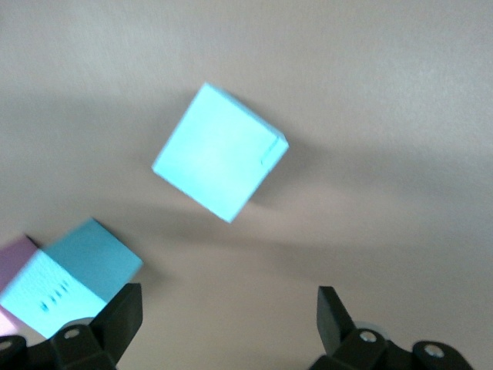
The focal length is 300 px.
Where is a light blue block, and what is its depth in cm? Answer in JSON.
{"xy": [221, 150], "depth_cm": 17.7}
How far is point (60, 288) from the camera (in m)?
0.206
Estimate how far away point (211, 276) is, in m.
0.266
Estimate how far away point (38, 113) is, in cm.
23.7
